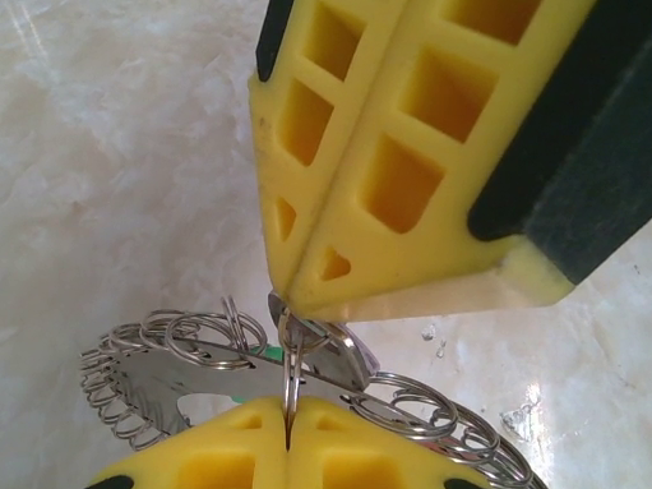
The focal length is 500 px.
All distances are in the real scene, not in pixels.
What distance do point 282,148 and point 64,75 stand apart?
1.202 feet

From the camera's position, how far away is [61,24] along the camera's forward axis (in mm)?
403

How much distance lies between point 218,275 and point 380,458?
21.4cm

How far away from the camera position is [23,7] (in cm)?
41.6

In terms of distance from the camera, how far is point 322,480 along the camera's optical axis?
6.4 cm

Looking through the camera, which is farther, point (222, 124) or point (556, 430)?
point (222, 124)

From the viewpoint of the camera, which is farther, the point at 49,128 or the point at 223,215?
the point at 49,128

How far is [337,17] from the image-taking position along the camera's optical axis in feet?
0.22

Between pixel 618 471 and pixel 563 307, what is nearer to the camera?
pixel 618 471

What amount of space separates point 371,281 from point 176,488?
0.123 feet

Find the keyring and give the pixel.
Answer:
(160, 381)

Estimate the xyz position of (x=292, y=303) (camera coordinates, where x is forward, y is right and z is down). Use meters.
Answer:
(0.077, -0.005, 0.009)

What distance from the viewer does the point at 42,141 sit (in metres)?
0.33

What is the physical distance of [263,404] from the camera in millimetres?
86

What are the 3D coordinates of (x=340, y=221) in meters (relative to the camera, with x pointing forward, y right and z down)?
(0.067, 0.002, -0.003)

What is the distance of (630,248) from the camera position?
0.987 ft

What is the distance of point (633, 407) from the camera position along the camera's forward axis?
0.25m

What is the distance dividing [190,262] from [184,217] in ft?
0.11
